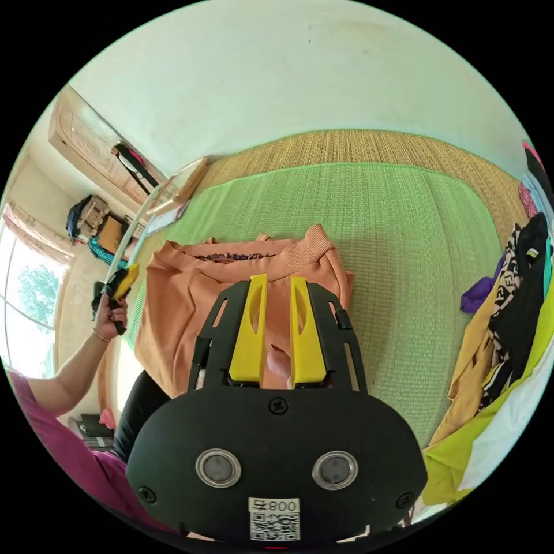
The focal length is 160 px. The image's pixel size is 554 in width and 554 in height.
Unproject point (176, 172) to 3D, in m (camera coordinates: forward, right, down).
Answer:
(0.866, -0.739, -0.785)

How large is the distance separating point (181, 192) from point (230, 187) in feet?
0.97

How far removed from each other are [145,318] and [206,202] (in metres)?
0.51

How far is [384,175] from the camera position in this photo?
0.34 meters

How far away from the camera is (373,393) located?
206 mm

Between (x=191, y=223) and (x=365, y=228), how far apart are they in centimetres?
63.3

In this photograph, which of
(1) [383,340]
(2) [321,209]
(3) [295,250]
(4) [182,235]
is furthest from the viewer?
(4) [182,235]

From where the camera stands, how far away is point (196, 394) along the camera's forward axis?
0.04 m

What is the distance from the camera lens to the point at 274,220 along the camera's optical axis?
16.68 inches

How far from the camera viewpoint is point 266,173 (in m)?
0.52

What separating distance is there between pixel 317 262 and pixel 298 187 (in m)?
0.29

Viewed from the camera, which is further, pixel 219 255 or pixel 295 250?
pixel 219 255

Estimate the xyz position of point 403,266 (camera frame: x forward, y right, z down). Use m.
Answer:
(0.262, 0.246, -0.029)

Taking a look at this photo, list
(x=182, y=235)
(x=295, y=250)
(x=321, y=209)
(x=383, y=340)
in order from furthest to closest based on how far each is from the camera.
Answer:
(x=182, y=235), (x=321, y=209), (x=295, y=250), (x=383, y=340)

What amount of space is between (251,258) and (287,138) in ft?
2.15

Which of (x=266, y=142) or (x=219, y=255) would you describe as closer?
(x=219, y=255)

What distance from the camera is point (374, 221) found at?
318 millimetres

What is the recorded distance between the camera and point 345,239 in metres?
0.33

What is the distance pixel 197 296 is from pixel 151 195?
106.2 centimetres

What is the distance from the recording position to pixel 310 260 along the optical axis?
28.7cm

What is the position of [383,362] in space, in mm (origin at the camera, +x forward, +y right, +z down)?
(223, 180, 138)

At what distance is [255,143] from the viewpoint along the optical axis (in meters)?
0.65

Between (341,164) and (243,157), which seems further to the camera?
(243,157)
